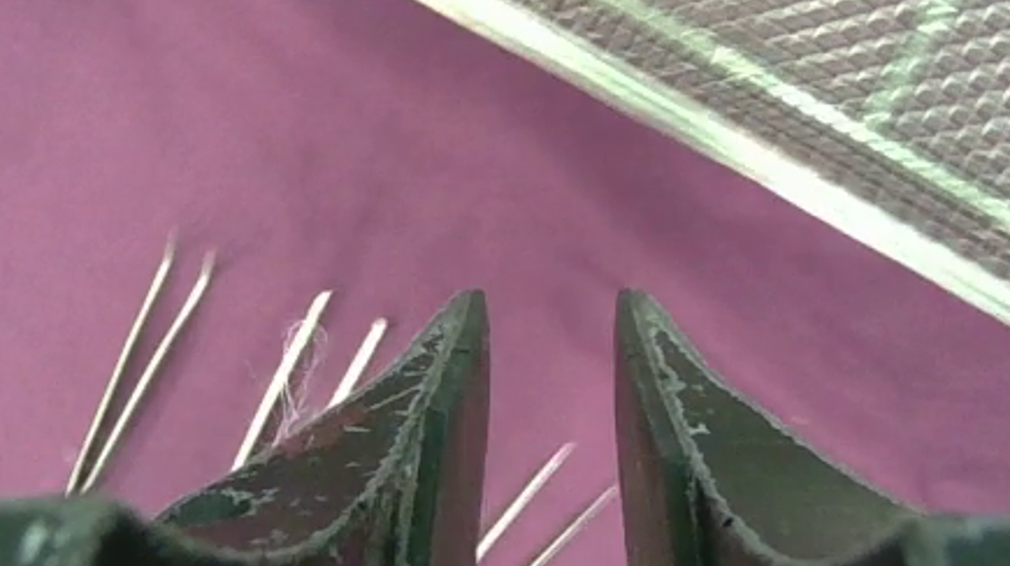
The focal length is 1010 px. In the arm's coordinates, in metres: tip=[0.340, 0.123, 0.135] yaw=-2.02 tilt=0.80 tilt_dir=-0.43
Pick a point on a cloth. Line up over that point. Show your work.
Cloth: at (33, 70)
Spot straight below the gripper: (568, 218)
Error right in the image ≈ -0.144 m
Error up in the image ≈ 0.038 m
Image right, in the arm's axes = (cos(yaw), sin(yaw)) = (cos(-2.02), sin(-2.02)) = (-0.434, -0.901)
Image up, in the arm's axes = (-sin(yaw), cos(yaw)) = (0.901, -0.434)
Move = error right · image right + error up · image up = -0.144 · (-0.434, -0.901) + 0.038 · (0.901, -0.434) = (0.097, 0.113) m
New position = tip + move = (0.340, 0.123) + (0.097, 0.113) = (0.437, 0.236) m
Distance to move = √(0.097² + 0.113²) = 0.149 m
Lined up before the move (within 0.02 m)? 0.149 ≥ 0.02, so no
